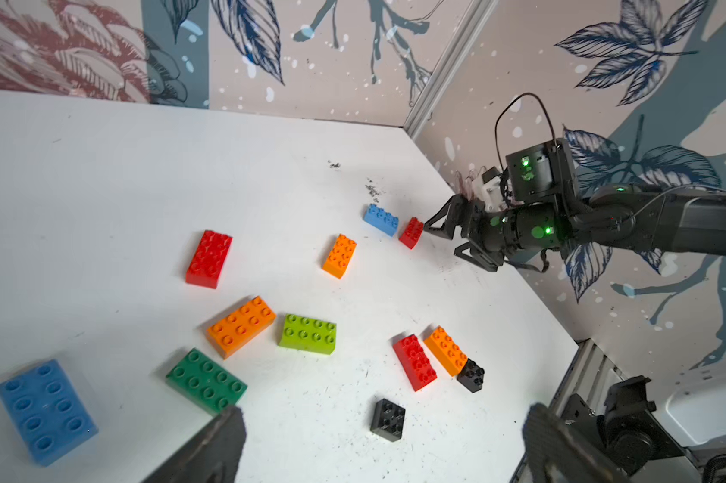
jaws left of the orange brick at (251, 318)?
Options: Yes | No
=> No
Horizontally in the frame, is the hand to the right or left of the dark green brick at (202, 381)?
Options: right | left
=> right
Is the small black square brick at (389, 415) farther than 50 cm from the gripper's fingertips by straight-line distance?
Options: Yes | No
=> No
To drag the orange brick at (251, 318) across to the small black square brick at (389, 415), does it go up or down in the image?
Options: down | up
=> down
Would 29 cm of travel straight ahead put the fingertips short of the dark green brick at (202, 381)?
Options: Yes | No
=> No
